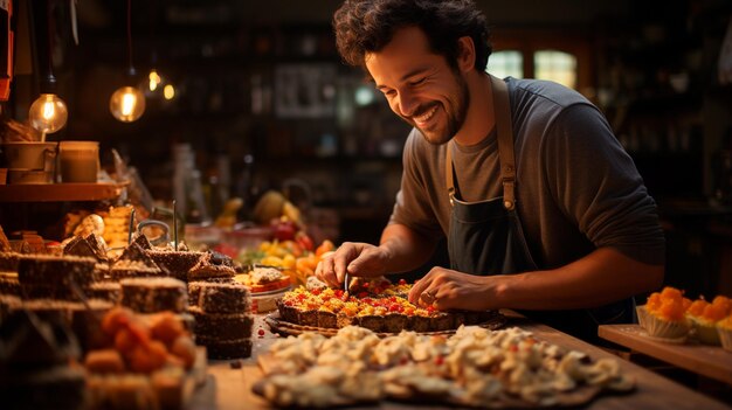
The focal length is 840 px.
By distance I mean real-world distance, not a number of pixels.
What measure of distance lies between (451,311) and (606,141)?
78 cm

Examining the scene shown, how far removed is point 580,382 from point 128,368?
1.04 metres

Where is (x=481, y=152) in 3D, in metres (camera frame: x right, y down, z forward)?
(0.44, -0.20, 3.23)

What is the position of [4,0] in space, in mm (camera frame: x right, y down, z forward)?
(-1268, -717, 2926)

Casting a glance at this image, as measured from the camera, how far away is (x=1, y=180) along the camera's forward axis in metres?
3.27

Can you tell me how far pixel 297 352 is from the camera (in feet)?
6.68

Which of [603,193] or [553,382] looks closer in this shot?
[553,382]

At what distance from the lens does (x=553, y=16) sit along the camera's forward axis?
10336mm

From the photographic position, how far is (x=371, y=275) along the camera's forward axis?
324cm

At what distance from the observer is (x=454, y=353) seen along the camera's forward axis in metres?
2.02

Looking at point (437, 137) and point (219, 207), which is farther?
point (219, 207)

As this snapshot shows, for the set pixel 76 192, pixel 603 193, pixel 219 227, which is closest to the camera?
pixel 603 193

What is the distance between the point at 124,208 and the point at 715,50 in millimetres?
6114

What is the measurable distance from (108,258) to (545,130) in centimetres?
154

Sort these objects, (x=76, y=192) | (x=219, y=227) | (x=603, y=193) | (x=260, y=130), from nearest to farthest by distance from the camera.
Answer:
1. (x=603, y=193)
2. (x=76, y=192)
3. (x=219, y=227)
4. (x=260, y=130)

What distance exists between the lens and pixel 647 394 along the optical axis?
193 centimetres

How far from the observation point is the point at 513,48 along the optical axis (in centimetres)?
1040

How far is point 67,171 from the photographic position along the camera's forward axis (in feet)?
11.9

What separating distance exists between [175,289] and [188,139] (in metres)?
8.35

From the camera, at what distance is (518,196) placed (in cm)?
307

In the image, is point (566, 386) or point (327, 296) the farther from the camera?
point (327, 296)

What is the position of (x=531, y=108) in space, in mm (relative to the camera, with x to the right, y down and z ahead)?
(608, -356, 3068)

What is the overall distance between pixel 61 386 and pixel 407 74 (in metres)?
1.80
